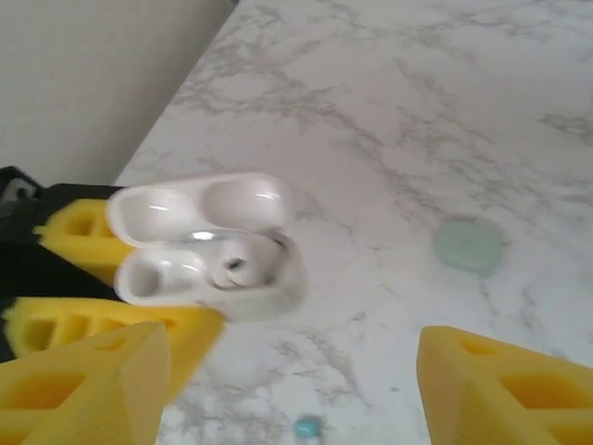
For the quickest grab of the pale green disc, should the gripper parked at the left or right edge of the picture be used?
(A) left
(B) right
-> B
Which way, left or right, is the correct direction to pan the camera to centre the pale green disc?
(A) right
(B) left
-> A
